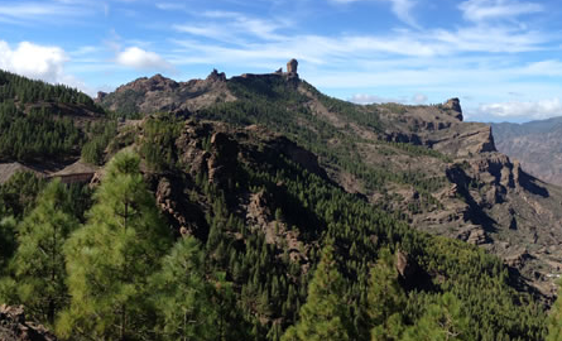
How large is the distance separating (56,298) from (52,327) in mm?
1502

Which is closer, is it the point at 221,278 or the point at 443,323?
the point at 443,323

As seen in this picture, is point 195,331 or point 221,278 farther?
point 221,278

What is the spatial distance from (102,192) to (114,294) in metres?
4.27

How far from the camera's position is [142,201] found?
1985 centimetres

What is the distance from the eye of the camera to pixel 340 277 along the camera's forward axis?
30.1 metres

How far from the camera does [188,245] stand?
20.4m

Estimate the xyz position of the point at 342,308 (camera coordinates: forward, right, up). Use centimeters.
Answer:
(2995, 429, -929)

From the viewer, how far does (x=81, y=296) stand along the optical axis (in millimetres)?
19381

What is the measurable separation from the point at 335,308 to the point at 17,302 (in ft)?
60.7

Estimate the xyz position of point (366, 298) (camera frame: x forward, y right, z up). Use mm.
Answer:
(34332, 6810, -9942)

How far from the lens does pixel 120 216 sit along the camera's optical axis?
19774 mm

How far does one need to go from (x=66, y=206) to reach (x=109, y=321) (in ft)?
38.5

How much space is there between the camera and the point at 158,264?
797 inches

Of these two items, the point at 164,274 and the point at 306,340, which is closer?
the point at 164,274

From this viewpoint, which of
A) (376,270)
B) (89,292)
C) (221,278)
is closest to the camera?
(89,292)

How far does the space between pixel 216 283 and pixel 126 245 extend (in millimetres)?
7812

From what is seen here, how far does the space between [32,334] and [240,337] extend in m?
15.9

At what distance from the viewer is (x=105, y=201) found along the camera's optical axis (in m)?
19.7

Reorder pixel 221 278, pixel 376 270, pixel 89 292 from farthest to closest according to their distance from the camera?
pixel 376 270 > pixel 221 278 > pixel 89 292

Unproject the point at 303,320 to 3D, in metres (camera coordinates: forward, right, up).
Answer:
(29.87, 1.64, -9.93)

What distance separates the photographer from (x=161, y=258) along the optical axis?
66.6ft

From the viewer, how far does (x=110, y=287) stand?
19331mm
